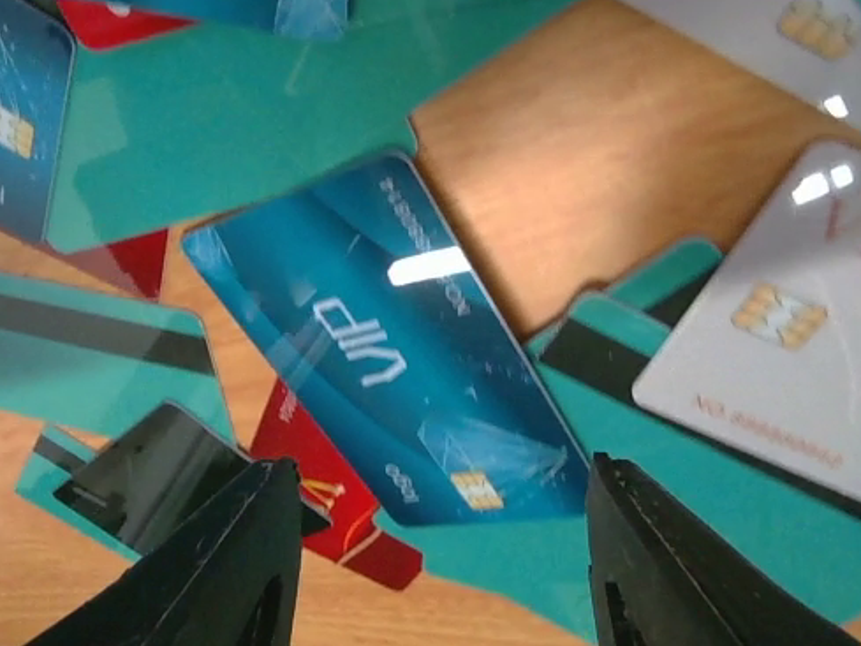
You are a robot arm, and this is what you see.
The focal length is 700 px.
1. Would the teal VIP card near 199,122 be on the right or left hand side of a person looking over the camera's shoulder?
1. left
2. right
1.
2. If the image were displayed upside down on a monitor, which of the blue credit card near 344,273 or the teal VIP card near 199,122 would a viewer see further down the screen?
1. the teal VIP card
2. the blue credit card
1.
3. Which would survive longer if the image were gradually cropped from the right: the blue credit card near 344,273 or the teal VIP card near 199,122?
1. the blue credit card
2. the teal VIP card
2.
